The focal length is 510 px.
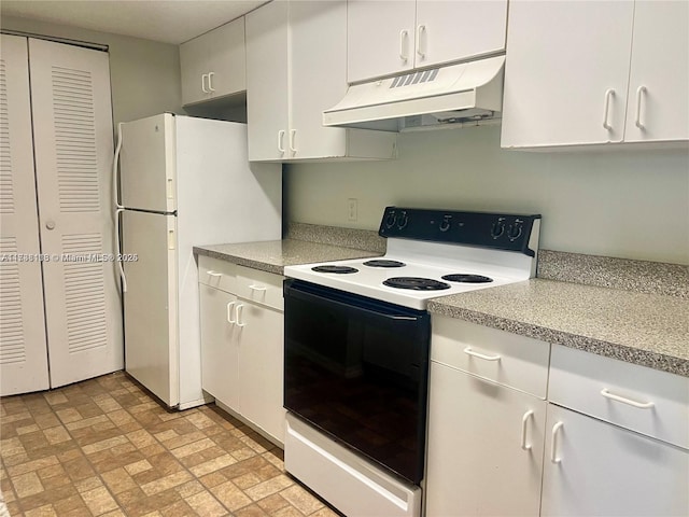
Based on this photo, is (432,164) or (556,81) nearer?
(556,81)

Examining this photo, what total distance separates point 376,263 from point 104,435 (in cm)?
158

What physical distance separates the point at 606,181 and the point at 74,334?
294cm

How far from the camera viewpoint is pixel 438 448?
1.55m

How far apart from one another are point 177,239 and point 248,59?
1030 mm

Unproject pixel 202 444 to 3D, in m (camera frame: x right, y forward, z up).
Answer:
(-0.67, 2.41, -0.88)

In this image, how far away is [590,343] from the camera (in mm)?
1156

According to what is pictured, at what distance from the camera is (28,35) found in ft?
9.11

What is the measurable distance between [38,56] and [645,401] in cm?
321

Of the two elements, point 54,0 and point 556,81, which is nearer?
point 556,81

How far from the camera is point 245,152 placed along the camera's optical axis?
2.85 meters

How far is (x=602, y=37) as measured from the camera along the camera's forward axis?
140 cm

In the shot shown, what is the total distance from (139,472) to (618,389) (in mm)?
1912

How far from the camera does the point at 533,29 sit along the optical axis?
154 centimetres

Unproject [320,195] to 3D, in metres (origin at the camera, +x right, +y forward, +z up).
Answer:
(-0.14, 2.91, 0.36)

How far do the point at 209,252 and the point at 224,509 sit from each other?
47.7 inches

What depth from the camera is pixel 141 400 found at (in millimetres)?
2885

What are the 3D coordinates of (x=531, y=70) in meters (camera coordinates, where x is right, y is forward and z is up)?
(0.57, 1.56, 0.58)

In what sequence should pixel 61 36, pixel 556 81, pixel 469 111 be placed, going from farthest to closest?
1. pixel 61 36
2. pixel 469 111
3. pixel 556 81

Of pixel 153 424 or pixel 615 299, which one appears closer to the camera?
pixel 615 299

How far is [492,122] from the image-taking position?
1936 millimetres

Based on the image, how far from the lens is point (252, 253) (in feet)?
8.03

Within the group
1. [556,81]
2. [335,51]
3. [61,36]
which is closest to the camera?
[556,81]
